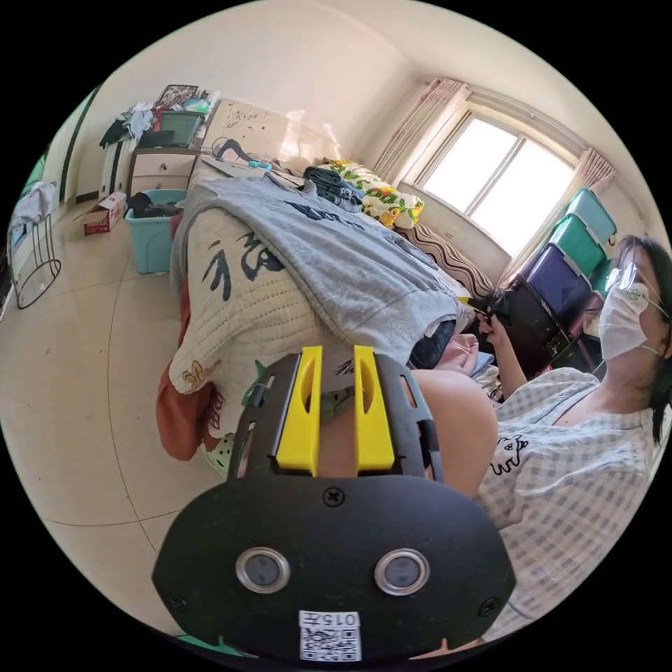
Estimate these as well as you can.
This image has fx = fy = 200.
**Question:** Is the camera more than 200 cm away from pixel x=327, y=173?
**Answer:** no

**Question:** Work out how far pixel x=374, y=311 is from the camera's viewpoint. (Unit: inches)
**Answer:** 9.6 in

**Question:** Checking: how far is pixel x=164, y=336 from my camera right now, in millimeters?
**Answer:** 618 mm

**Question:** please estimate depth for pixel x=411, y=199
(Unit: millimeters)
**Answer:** 1562 mm

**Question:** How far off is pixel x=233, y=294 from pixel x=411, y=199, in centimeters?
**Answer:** 210.0 cm

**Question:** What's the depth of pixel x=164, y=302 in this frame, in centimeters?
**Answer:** 70.2 cm

